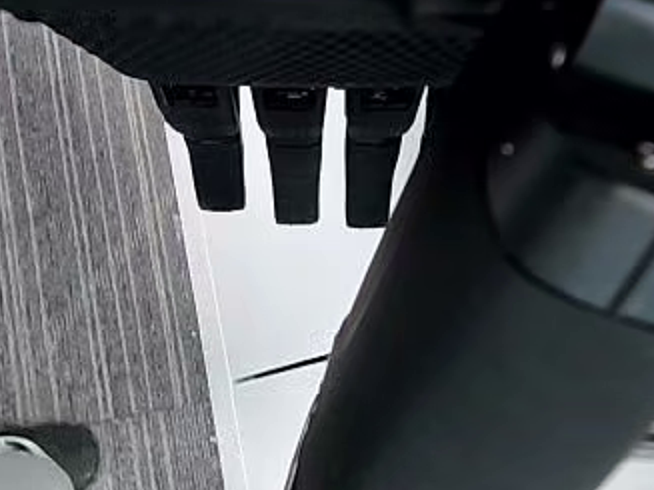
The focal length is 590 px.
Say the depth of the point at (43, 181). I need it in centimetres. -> Its depth is about 61.9 cm.
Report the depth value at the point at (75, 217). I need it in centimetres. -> I'd say 62.1 cm.
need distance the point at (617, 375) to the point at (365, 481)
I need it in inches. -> Around 1.1 in.
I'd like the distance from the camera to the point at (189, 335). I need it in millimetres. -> Depth: 635 mm.
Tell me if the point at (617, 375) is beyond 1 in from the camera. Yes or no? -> yes
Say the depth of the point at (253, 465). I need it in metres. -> About 0.514 m from the camera.
